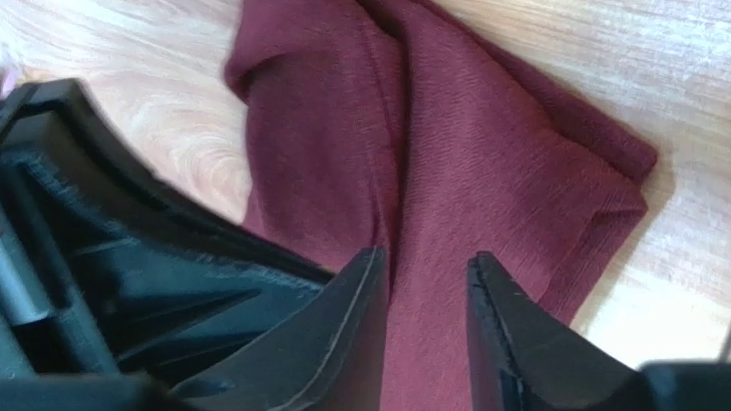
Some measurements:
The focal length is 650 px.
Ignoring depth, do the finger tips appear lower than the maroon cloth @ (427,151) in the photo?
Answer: Yes.
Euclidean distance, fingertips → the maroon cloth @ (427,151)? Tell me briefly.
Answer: Around 0.073 meters, I'd say.
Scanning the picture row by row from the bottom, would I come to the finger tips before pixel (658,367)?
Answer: No.
